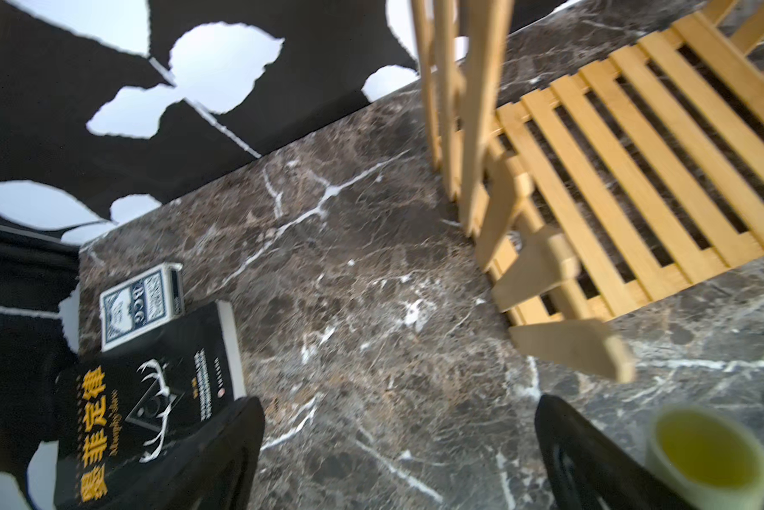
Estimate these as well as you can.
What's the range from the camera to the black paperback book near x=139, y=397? 295 millimeters
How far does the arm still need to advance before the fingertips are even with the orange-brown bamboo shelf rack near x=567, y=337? 38 millimeters
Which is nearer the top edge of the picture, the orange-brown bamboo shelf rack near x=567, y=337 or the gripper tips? the orange-brown bamboo shelf rack near x=567, y=337
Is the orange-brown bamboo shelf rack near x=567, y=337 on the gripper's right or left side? right
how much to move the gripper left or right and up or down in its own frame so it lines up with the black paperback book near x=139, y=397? left: 266 millimeters, down: 175 millimeters
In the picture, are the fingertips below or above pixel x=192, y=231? below
